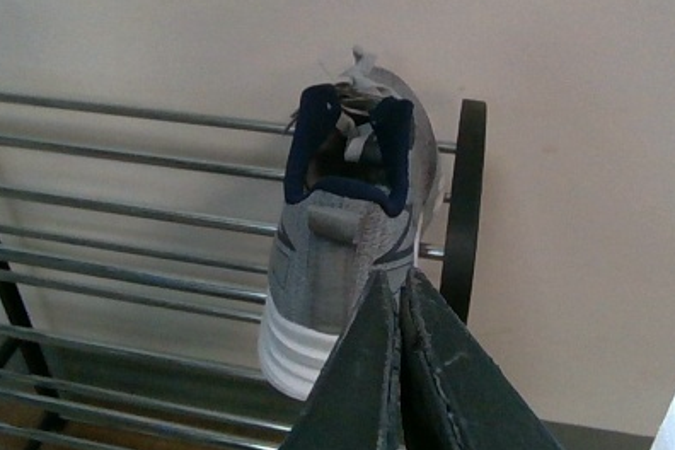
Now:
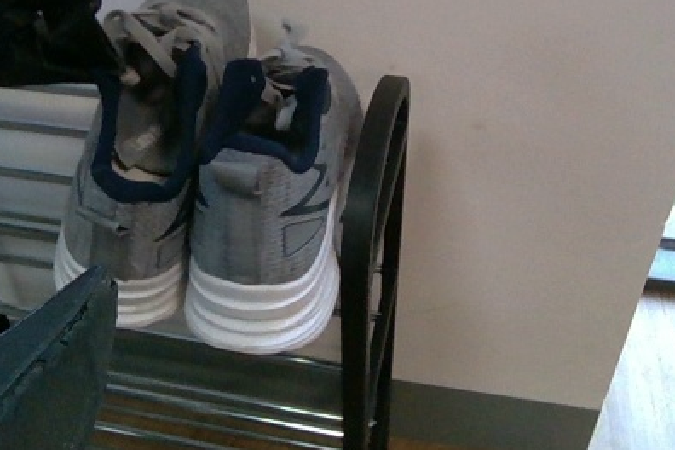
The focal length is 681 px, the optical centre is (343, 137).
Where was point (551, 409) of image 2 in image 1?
[598, 435]
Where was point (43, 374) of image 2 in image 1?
on the gripper
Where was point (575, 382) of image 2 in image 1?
[632, 408]
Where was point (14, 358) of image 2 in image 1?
on the gripper
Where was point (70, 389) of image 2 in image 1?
on the gripper
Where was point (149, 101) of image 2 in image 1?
moved
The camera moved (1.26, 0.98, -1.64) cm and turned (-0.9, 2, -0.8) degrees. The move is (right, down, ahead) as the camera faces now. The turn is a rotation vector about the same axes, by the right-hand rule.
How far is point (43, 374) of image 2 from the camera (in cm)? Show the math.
In image 1: it moves with the camera, so can't triangulate
Estimated depth ≈ 7.8 cm
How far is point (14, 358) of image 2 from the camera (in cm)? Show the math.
In image 1: it moves with the camera, so can't triangulate
Estimated depth ≈ 7.7 cm
